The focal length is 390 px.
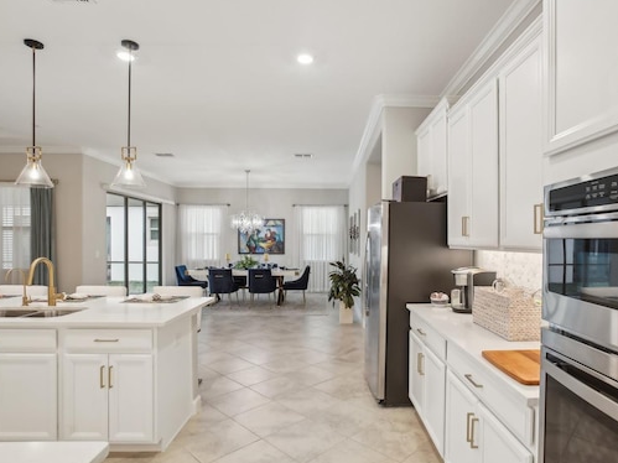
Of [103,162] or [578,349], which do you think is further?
[103,162]

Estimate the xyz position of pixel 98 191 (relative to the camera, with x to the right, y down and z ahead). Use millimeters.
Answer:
(-3450, -657, 6830)

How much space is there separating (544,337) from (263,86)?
3.33 metres

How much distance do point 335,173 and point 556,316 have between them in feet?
24.9

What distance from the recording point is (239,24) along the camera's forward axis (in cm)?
272

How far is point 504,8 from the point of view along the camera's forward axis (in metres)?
2.38

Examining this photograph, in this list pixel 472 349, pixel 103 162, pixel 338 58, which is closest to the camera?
pixel 472 349

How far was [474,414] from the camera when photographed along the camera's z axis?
173 centimetres

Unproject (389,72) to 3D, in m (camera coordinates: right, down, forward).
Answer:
(0.70, -1.37, 3.38)

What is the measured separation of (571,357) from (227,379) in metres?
3.51

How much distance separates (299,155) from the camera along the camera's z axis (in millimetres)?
6771

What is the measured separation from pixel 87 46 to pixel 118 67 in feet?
1.19

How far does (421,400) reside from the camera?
2683 mm

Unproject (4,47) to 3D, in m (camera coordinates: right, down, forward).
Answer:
(-2.29, -1.39, 3.22)

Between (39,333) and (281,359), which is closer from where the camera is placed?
(39,333)

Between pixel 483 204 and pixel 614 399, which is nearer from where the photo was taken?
pixel 614 399

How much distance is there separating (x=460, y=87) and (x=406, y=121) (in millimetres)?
682

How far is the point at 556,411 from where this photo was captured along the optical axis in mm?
1074

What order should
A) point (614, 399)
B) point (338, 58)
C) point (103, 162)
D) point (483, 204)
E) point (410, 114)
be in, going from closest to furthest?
1. point (614, 399)
2. point (483, 204)
3. point (338, 58)
4. point (410, 114)
5. point (103, 162)

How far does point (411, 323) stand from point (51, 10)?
3259mm

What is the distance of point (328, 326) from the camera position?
6.27 meters

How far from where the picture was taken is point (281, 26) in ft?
8.95

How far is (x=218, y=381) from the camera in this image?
389cm
